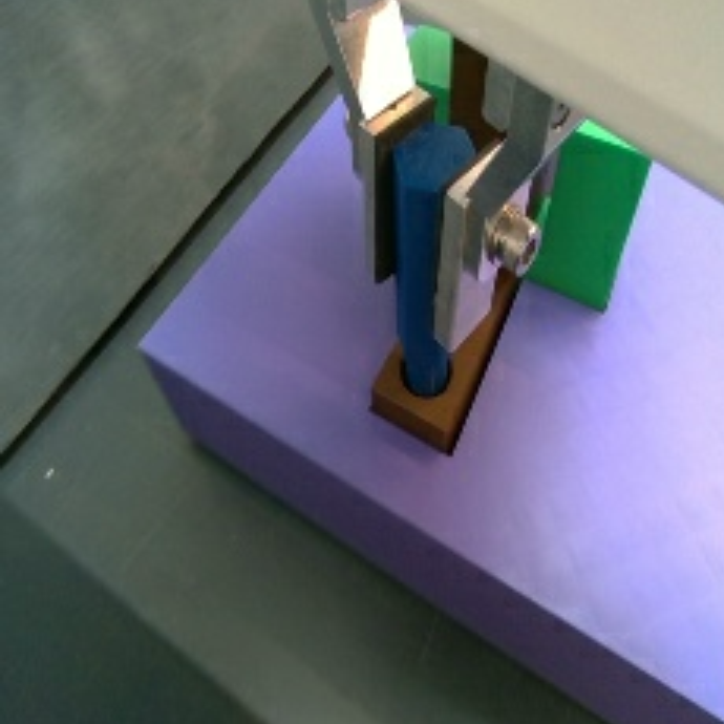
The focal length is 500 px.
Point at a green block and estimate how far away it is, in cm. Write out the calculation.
Position in the image: (590, 215)
Endpoints: (546, 202), (627, 226)
Apparent size = sqrt((627 - 546)**2 + (226 - 202)**2) = 84 px
Real size ~ 2.9 cm
Distance = focal length * real size / apparent size = 500 * 2.9 / 84 = 17.3 cm
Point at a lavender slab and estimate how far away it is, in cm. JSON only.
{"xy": [593, 517], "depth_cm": 16.1}
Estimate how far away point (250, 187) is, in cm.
33.4
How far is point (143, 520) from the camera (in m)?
0.226
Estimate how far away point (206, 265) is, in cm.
22.3
